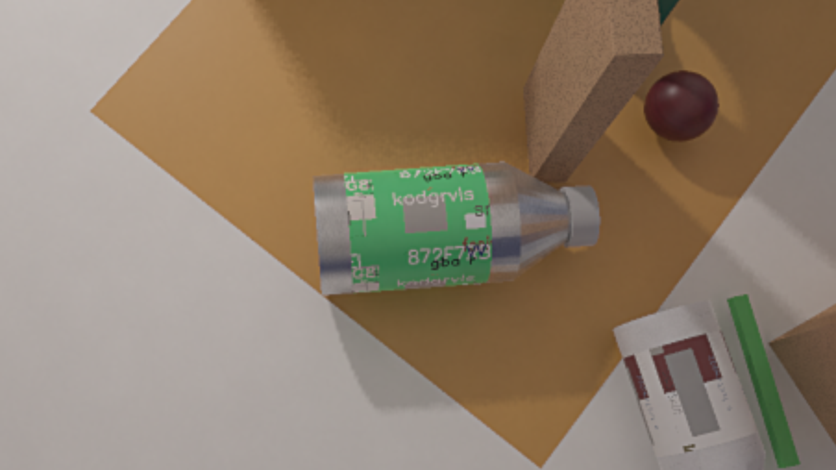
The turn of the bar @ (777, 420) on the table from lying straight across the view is 77 deg.
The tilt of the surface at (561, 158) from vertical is 0 deg.
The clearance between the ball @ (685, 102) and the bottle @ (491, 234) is 5.5 centimeters.
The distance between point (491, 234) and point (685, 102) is 12.9 centimeters.
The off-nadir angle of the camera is 16 deg.
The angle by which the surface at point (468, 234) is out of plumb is 67 deg.
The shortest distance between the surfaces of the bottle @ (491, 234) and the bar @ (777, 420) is 8.1 centimeters.
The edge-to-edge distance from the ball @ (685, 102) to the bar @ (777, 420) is 8.4 centimeters.
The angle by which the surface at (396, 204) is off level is 9 deg.
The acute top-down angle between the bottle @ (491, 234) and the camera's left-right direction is 6 deg.
